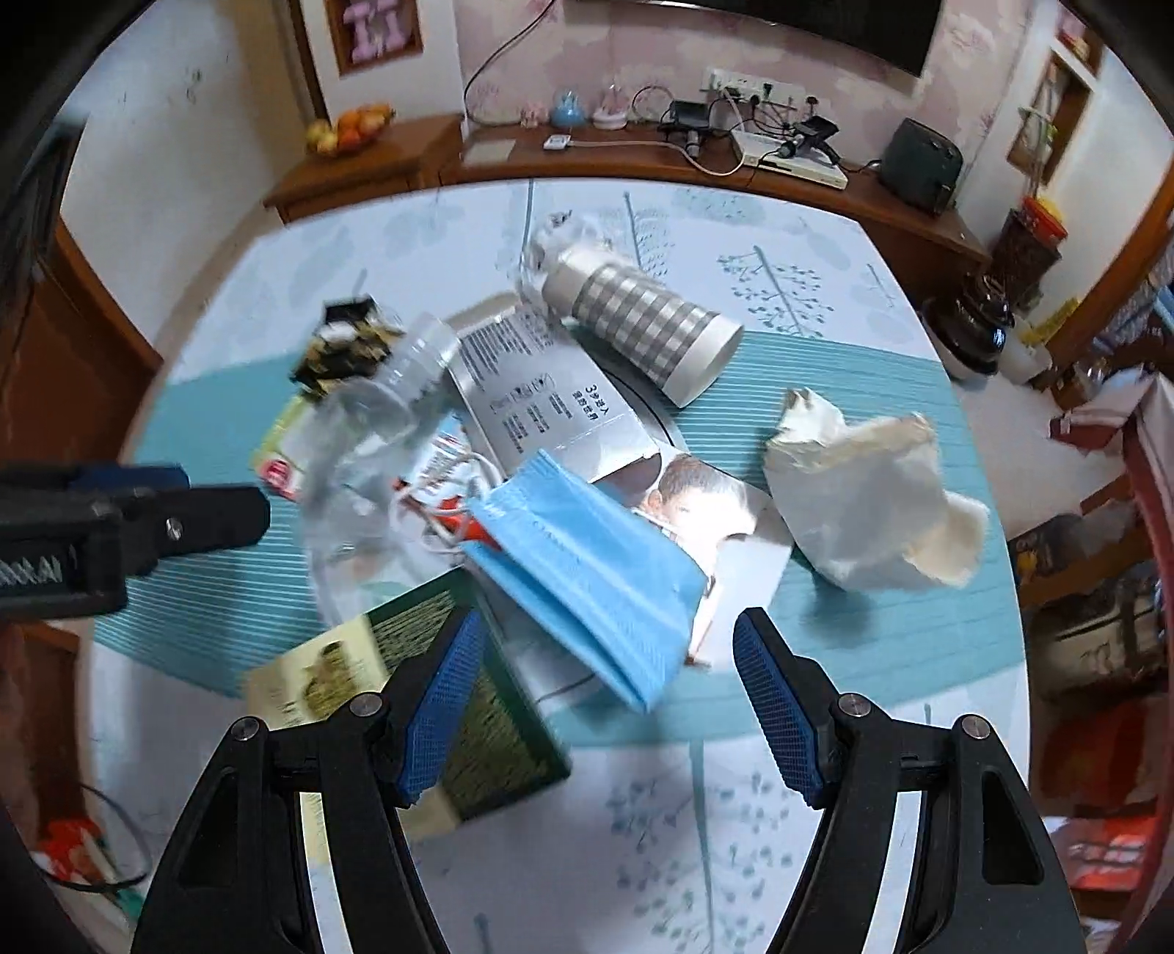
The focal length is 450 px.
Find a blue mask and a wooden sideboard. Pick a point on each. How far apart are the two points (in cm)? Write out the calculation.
Blue mask: pixel (593, 571), depth: about 14.9 cm
Wooden sideboard: pixel (927, 253), depth: about 105.0 cm
Gap in the image plane: about 137.7 cm
Depth gap = 105.0 - 14.9 = 90.1 cm
Straight-line distance = sqrt(gap in the image plane^2 + depth gap^2) = sqrt(137.7^2 + 90.1^2) = 164.6 cm
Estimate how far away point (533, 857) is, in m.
0.150
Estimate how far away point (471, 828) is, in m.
0.154
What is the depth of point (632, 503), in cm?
20.5
